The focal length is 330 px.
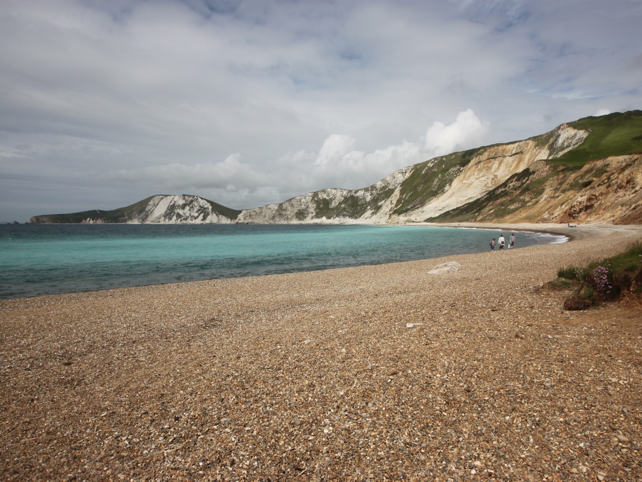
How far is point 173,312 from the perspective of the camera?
47.7 feet

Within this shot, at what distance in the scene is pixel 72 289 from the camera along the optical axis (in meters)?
23.1

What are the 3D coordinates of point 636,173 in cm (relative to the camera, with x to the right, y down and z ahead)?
(5244, -1117, 5276)

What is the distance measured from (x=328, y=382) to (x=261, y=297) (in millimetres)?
10663

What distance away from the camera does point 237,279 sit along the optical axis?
23856 millimetres

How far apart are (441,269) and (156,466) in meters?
18.4

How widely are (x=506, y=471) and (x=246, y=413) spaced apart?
4.14m

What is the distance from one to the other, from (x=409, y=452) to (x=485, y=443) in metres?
1.11

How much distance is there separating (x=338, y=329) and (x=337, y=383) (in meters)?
3.47

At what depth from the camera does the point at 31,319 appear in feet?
46.5

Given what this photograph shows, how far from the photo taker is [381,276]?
21.2 m

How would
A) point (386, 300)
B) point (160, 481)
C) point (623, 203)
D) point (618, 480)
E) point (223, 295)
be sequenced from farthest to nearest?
1. point (623, 203)
2. point (223, 295)
3. point (386, 300)
4. point (160, 481)
5. point (618, 480)

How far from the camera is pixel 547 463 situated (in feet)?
13.7

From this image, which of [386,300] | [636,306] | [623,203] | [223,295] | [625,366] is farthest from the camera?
[623,203]

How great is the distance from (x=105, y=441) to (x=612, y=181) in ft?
253

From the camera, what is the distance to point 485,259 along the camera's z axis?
25372 millimetres

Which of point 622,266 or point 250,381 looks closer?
point 250,381

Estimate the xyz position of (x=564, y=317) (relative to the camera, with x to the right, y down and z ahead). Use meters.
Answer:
(6.86, 2.17, 9.02)

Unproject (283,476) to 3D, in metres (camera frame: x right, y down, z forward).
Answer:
(-0.50, 3.21, 4.50)

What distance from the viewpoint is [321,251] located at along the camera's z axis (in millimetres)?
45279

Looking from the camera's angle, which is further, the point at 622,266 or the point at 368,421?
the point at 622,266

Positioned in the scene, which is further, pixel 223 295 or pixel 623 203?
pixel 623 203

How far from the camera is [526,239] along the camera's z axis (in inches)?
1852
